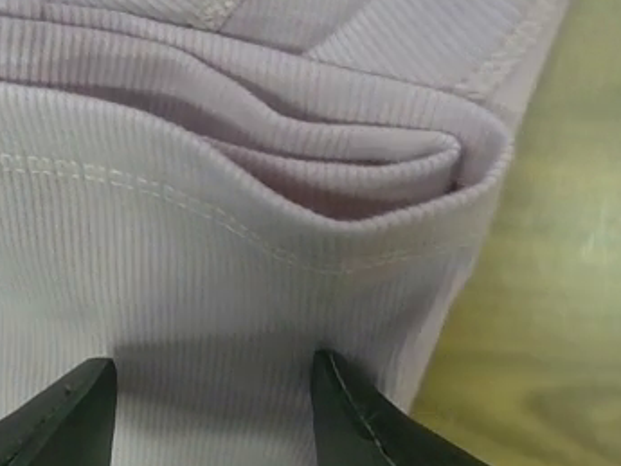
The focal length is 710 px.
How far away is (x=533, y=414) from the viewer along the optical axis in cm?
15.3

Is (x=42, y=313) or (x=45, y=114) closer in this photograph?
(x=45, y=114)

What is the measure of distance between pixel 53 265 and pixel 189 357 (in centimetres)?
3.3

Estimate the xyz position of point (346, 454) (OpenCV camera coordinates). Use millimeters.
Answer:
(5, 33, 104)

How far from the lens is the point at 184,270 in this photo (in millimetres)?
134

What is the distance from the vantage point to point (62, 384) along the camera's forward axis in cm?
11.9

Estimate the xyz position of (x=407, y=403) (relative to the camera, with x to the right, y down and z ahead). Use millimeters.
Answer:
(20, 35, 148)

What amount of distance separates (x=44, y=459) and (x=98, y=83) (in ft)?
0.223

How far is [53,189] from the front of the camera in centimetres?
12.9

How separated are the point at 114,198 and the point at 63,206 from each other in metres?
0.010

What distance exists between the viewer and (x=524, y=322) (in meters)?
0.146

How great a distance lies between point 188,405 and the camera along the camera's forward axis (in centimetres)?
14.5

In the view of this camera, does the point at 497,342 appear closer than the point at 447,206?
No

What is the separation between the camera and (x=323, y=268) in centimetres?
12.8

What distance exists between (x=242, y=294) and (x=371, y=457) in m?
0.052

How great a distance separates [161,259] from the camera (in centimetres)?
13.3

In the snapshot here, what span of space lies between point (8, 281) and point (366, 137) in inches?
3.03

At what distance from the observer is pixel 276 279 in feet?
0.433

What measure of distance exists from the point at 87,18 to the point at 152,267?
0.046m

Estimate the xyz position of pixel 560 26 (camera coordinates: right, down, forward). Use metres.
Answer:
(0.042, -0.034, 0.126)
